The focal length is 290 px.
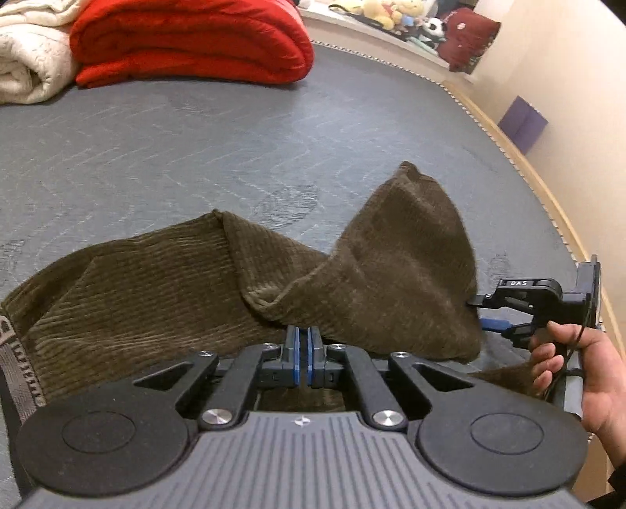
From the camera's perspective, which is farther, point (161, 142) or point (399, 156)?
point (399, 156)

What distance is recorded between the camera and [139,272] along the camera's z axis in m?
0.28

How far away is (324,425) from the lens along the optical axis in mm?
60

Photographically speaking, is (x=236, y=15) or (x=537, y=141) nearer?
(x=236, y=15)

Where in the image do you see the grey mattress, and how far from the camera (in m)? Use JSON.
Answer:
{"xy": [195, 148], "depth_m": 0.427}

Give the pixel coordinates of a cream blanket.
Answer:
[27, 62]

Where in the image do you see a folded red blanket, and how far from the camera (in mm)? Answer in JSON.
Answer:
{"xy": [187, 39], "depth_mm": 459}

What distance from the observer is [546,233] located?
69.9 centimetres

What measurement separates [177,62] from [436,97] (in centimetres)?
103.7

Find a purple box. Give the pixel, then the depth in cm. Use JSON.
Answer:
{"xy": [522, 123], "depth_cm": 98.9}

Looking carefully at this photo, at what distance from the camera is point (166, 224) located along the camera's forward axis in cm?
33.6

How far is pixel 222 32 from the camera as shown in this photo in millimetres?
465

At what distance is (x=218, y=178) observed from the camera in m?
0.41

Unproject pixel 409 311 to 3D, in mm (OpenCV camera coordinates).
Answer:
(122, 60, 334)

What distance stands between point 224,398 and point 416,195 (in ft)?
1.56

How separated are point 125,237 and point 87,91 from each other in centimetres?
48.8

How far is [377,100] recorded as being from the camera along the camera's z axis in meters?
0.76

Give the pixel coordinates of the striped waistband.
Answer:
(15, 376)

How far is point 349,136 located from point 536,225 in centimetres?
63.7

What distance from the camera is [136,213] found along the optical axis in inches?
12.99

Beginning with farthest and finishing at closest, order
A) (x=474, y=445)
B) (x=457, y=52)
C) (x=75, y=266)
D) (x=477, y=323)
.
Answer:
(x=457, y=52)
(x=477, y=323)
(x=75, y=266)
(x=474, y=445)

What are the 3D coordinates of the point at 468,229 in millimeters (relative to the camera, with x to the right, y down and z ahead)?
(326, -63, 530)
